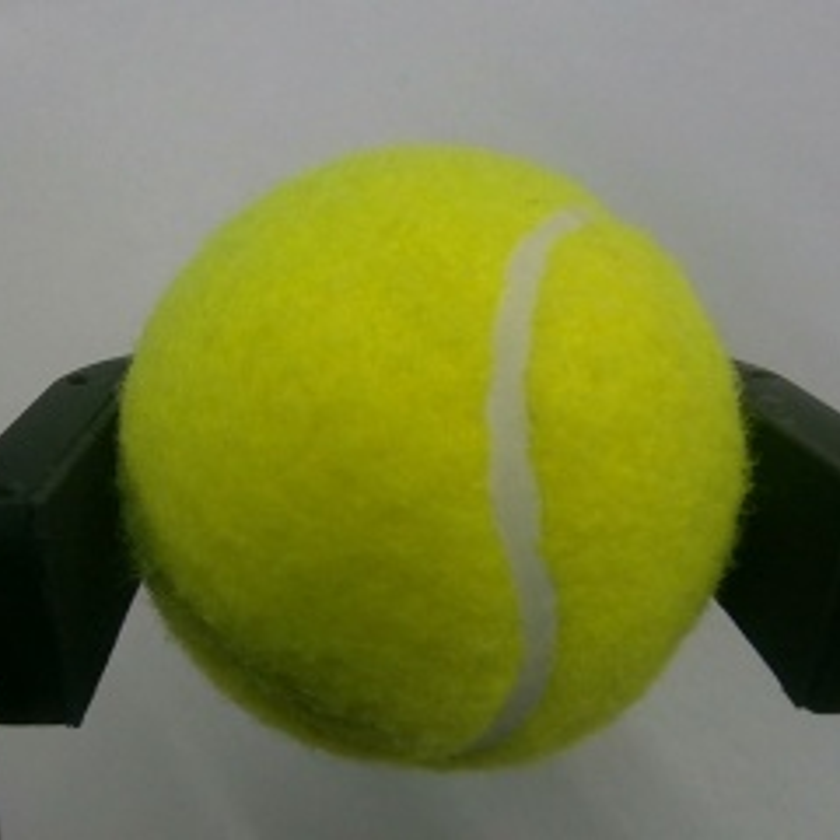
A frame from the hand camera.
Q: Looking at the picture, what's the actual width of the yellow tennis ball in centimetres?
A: roughly 6.2 centimetres
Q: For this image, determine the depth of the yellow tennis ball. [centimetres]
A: roughly 6.2 centimetres
